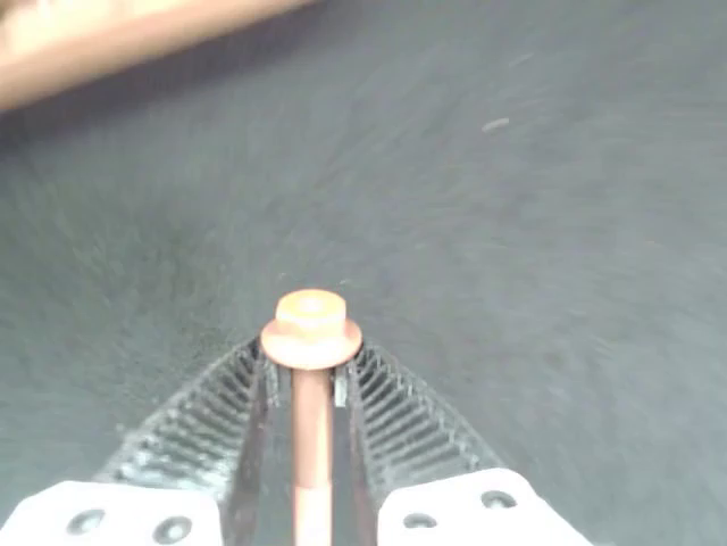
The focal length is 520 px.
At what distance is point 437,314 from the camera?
17.5 centimetres

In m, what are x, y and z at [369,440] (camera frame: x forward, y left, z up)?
(0.093, -0.003, -0.032)

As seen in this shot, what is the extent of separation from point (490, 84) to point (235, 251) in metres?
0.098

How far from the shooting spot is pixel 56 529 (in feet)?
0.218

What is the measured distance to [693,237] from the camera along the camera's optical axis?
17.7 cm

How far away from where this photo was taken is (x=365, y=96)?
0.163 m

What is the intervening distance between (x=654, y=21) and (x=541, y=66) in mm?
40

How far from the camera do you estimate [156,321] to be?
170 millimetres

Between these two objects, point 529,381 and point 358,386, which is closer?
point 358,386

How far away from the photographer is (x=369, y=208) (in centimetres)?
16.8

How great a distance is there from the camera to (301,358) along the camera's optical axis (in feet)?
0.368

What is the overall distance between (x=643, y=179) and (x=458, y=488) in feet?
0.454

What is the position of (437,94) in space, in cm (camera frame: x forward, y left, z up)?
(16.5, -2.7, 5.4)

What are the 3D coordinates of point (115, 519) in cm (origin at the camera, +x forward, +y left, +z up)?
(7.0, 3.2, -3.4)

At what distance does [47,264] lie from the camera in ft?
0.543

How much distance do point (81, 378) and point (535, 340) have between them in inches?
6.02

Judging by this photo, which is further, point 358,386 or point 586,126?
point 586,126

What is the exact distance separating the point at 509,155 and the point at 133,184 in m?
0.121

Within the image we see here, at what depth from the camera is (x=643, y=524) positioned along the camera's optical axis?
7.40 inches
